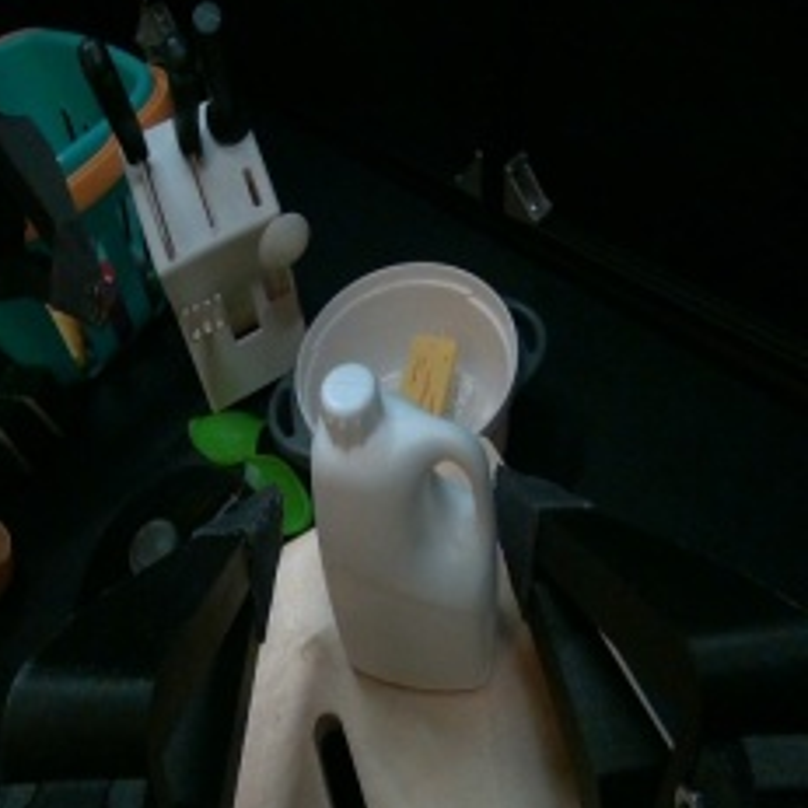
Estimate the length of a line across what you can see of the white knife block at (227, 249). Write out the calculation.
Real span ~ 7.3 cm
Edge pixels: (159, 277), (301, 220)
Span in pixels = sqrt((301 - 159)**2 + (277 - 220)**2) = 153 px
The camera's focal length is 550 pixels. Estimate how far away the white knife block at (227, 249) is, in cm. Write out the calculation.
Depth = focal length * real span / span in pixels = 550 * 7.3 / 153 = 26.2 cm
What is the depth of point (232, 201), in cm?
27.1
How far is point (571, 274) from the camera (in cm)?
34.0
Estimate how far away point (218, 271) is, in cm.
28.2
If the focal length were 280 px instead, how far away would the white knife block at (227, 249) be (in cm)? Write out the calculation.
Depth = focal length * real span / span in pixels = 280 * 7.3 / 153 = 13.4 cm
